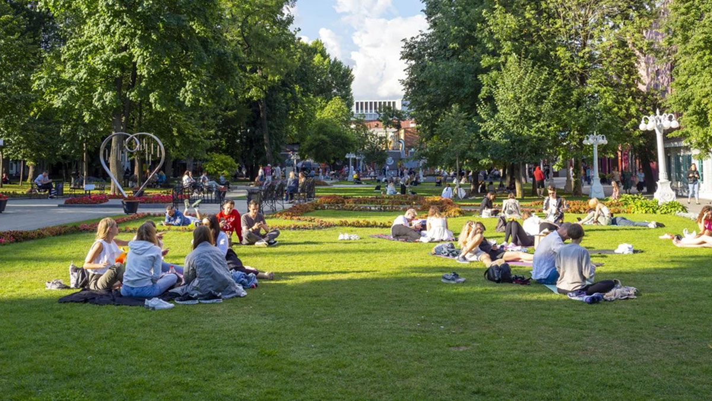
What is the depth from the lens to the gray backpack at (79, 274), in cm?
1057.8
